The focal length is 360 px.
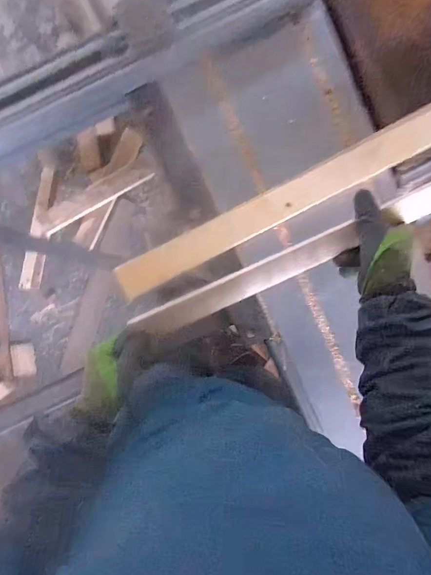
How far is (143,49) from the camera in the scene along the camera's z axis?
25.83 inches

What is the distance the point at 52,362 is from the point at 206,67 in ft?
4.250

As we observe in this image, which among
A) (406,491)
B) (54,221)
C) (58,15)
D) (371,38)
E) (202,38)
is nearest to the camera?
(406,491)

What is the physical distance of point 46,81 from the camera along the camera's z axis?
2.145ft

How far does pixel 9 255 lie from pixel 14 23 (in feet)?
3.346

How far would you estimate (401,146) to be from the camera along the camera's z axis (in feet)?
2.192

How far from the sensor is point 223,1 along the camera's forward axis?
2.178ft

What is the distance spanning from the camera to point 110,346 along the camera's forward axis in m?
0.494

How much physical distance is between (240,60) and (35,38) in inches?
60.32

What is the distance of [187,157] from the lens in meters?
0.630

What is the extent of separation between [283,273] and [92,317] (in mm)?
1197

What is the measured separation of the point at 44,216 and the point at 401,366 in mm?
1412

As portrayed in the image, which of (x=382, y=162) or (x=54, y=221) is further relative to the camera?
(x=54, y=221)

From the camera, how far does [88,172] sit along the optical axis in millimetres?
1590

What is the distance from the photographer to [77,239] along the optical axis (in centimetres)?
149.0

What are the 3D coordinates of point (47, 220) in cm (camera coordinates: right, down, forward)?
(-67.0, -25.3, 143.9)

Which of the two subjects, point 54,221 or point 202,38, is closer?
point 202,38

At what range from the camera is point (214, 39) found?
2.154ft

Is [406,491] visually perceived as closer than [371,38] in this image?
Yes

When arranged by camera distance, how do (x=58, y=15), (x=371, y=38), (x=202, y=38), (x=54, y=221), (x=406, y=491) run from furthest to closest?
(x=58, y=15)
(x=54, y=221)
(x=371, y=38)
(x=202, y=38)
(x=406, y=491)

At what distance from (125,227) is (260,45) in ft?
3.256

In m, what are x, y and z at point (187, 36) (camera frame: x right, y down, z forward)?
(-0.049, -0.407, 0.655)

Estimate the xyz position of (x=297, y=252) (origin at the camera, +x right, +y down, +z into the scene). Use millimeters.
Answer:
(115, -44, 516)
